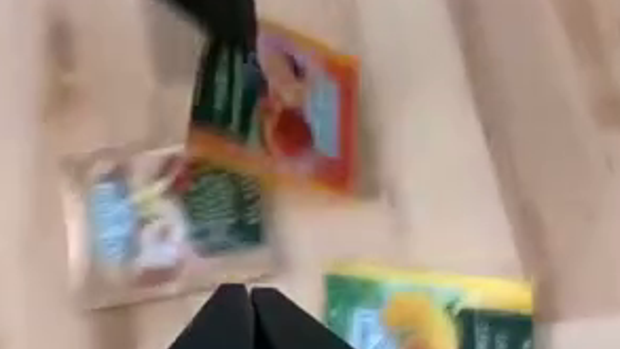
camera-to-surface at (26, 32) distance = 28.5 cm.
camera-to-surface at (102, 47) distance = 28.5 cm.
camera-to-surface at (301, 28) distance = 29.2 cm.
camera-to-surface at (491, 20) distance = 29.8 cm.
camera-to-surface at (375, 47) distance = 29.1 cm.
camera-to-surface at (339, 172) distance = 26.6 cm.
